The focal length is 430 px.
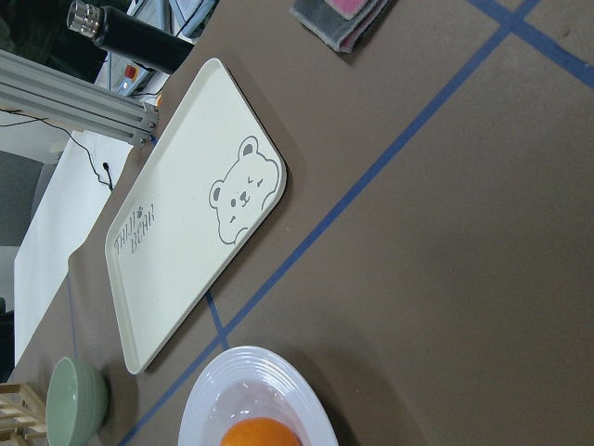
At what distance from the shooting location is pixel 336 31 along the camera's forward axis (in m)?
0.405

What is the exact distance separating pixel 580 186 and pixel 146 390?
0.540 m

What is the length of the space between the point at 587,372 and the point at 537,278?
0.177 ft

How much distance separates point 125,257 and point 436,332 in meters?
0.539

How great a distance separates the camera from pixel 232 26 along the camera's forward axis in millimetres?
561

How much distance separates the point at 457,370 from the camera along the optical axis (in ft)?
0.895

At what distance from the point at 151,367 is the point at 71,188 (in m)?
0.770

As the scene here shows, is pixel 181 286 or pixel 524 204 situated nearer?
pixel 524 204

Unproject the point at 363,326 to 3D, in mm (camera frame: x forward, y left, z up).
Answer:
(330, -51, -81)

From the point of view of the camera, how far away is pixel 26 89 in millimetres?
566

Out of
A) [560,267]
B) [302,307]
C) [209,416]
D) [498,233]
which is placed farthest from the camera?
[209,416]

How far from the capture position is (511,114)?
276 mm

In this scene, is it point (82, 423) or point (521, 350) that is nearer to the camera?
point (521, 350)

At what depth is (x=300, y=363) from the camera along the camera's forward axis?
373 mm

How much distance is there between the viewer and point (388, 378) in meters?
0.307

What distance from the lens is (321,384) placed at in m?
0.351

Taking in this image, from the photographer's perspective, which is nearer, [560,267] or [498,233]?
[560,267]

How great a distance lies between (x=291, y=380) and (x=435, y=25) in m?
0.296

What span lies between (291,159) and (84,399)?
448mm

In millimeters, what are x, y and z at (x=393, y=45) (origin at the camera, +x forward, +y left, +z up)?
(357, -81, 146)

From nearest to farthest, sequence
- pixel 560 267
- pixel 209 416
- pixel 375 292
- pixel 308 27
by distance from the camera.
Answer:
pixel 560 267 < pixel 375 292 < pixel 209 416 < pixel 308 27

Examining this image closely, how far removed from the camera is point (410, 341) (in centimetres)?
30.0

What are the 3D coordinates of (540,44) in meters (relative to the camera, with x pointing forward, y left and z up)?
(0.270, -0.154, 0.112)
